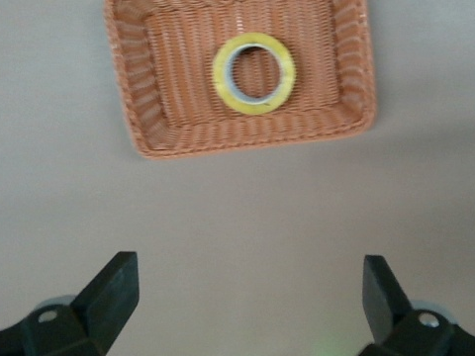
Question: What's the camera depth reading for the brown wicker basket? A rough figure will do. Spell it out.
Answer: fifty-six centimetres

Question: What's the camera depth reading for the tape? A rough figure will do. Spell it out.
Answer: fifty-four centimetres

Question: Hey, how wide's the tape? A rough figure will do. Spell it out.
Answer: eleven centimetres

